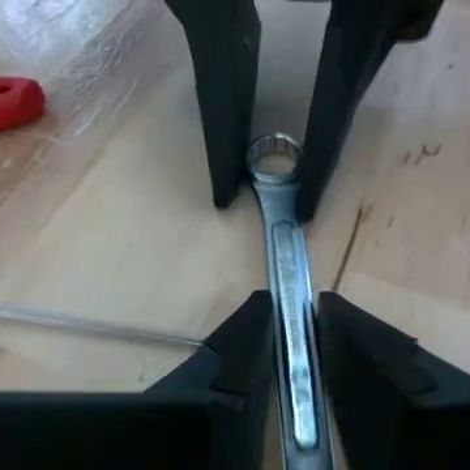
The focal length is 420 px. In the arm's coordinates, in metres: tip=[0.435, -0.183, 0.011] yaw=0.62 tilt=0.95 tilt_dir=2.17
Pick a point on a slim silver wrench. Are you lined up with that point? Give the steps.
Slim silver wrench: at (285, 282)
Spot straight below the gripper: (293, 314)
Offset right in the picture ≈ -0.002 m
Offset up in the picture ≈ 0.010 m
Picture right, in the arm's axes = (cos(yaw), sin(yaw)) = (cos(0.62), sin(0.62)) = (0.814, 0.581)
Picture up, in the arm's axes = (-sin(yaw), cos(yaw)) = (-0.581, 0.814)
Move = offset right × picture right + offset up × picture up = -0.002 × (0.814, 0.581) + 0.010 × (-0.581, 0.814) = (-0.007, 0.007) m
New position = tip + move = (0.435, -0.183) + (-0.007, 0.007) = (0.428, -0.176) m
Distance to move = √((-0.007)² + 0.007²) = 0.010 m
Lined up (within 0.02 m)? 0.010 < 0.02, so yes
